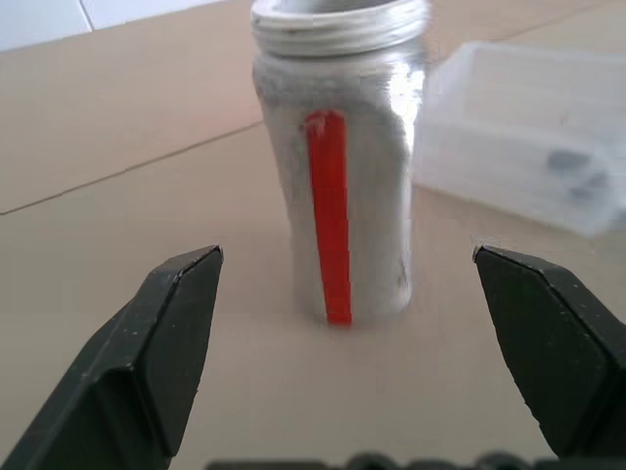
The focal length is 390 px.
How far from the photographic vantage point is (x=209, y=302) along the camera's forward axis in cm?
8.9

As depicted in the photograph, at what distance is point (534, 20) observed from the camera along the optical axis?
15.87 inches

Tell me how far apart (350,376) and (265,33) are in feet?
0.348

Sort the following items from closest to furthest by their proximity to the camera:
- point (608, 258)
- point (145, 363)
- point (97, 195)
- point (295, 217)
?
point (145, 363) → point (295, 217) → point (608, 258) → point (97, 195)

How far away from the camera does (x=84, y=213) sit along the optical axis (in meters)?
0.212

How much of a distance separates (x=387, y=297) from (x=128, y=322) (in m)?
0.100

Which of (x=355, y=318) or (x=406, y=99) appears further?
(x=355, y=318)

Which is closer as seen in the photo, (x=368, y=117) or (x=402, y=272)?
(x=368, y=117)

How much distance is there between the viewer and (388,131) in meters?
0.097

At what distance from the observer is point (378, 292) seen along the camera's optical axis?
14.1cm

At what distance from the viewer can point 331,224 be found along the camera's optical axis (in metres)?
0.117

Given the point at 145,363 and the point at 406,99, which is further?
the point at 406,99

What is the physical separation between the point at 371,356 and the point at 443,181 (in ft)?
0.352

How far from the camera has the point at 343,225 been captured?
11.7 cm

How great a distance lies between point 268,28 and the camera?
8.8cm

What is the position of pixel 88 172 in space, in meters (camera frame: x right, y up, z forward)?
(-0.144, 0.040, 0.243)

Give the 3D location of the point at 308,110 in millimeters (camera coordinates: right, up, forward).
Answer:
(-2, 31, 94)

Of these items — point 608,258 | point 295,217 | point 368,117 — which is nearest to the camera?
point 368,117

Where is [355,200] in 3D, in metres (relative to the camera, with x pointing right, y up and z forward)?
(0.012, 0.010, 0.111)

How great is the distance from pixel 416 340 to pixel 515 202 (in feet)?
0.301

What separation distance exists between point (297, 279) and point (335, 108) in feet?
0.287

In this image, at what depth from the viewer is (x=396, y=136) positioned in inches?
3.90

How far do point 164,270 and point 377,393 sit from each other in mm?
81
